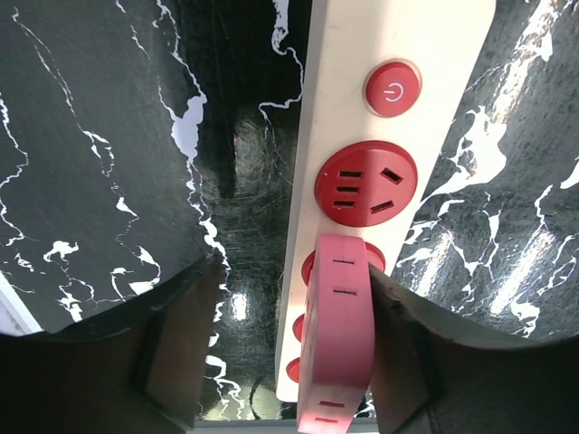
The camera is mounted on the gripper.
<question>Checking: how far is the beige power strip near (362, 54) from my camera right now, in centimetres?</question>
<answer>About 9.5 centimetres.</answer>
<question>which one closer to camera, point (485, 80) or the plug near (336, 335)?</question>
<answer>Closer: the plug near (336, 335)</answer>
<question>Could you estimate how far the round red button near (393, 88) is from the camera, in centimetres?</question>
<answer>It's 9.9 centimetres away.</answer>
